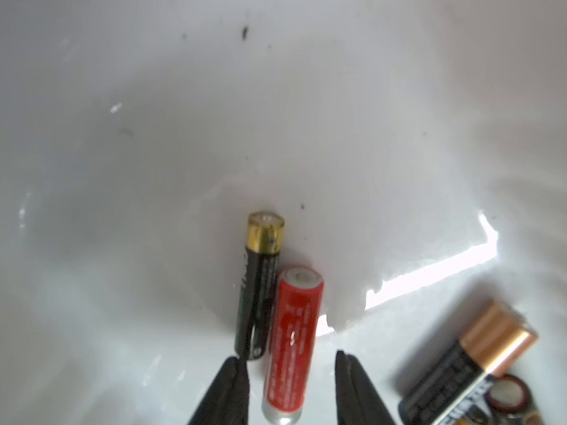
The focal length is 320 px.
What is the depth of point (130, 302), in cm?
10.7
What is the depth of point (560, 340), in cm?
10.7
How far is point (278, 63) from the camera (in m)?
0.080
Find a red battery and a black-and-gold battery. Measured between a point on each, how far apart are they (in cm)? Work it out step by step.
Red battery: pixel (292, 344), depth ≈ 9.5 cm
Black-and-gold battery: pixel (257, 284), depth ≈ 9.6 cm
Difference across the image ≈ 2.0 cm
Depth difference = 9.6 - 9.5 = 0.1 cm
Total distance = √(difference across the image² + depth difference²) = √(2.0² + 0.1²) = 2.0 cm
